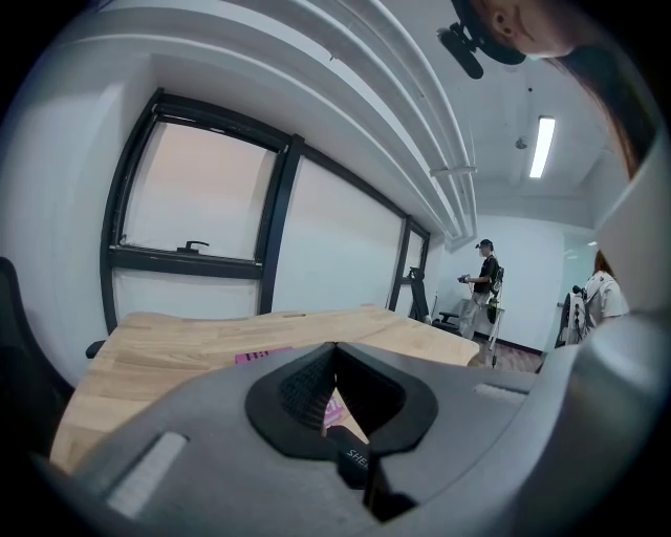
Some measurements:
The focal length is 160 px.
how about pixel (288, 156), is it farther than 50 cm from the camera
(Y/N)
Y
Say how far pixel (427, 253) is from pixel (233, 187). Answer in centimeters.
About 295 cm
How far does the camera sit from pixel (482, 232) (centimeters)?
About 262 cm
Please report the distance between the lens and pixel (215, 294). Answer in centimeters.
About 79 cm
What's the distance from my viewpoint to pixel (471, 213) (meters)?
About 1.82 m
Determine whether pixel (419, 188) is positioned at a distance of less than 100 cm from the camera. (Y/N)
N
